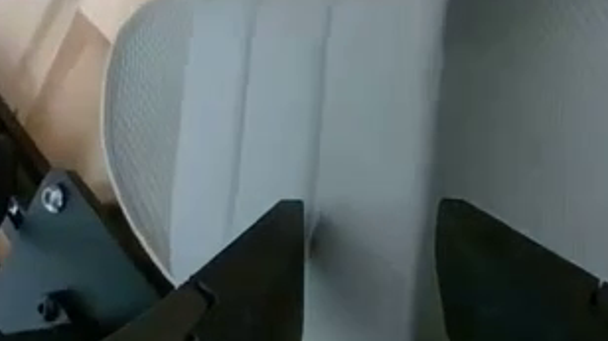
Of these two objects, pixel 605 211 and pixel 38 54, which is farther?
pixel 38 54

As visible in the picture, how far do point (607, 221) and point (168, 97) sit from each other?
115 mm

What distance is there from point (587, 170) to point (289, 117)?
5.4 cm

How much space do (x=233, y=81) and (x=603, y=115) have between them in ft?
0.230

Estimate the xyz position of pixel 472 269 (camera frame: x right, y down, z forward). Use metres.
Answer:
(0.022, 0.013, 0.087)

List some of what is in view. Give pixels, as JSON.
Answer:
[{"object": "slide", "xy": [526, 129]}]

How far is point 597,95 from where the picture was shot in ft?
0.374

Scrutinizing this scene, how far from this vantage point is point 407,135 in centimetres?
9.7

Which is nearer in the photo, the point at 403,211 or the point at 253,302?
the point at 253,302

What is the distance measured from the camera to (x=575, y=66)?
116 mm

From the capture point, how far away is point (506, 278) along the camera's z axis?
78 millimetres

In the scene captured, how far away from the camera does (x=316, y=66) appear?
0.113 m

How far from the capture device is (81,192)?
213 millimetres

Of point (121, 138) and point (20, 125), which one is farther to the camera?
point (20, 125)

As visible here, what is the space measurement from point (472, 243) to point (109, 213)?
155 millimetres

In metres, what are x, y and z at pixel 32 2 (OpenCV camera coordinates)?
(-0.120, -0.074, 0.273)

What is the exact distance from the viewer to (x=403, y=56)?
0.099m

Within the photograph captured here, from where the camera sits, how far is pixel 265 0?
127 mm
